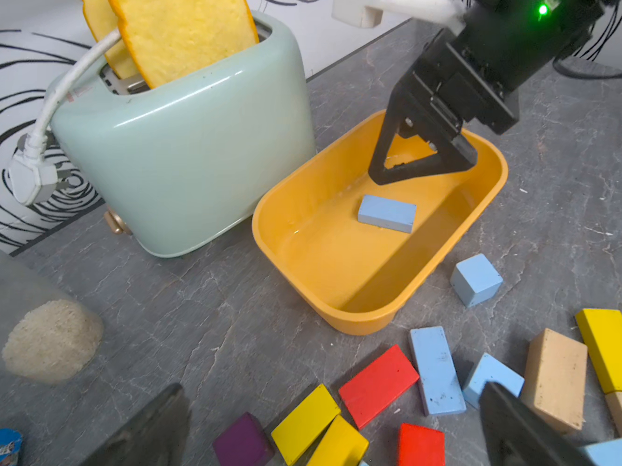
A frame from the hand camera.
To line the gripper up with the blue brick near 384,213, it needs to move 56 millimeters to the right.
The lateral offset of the glossy yellow plastic tub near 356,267 from the gripper fingertips is 23 millimeters to the right.
Measured from the fingertips, the light-blue cube near 477,281 is 221 millimeters away.
Ignoring sideways offset, the glossy yellow plastic tub is ahead of the fingertips along the tool axis by 202 millimeters.
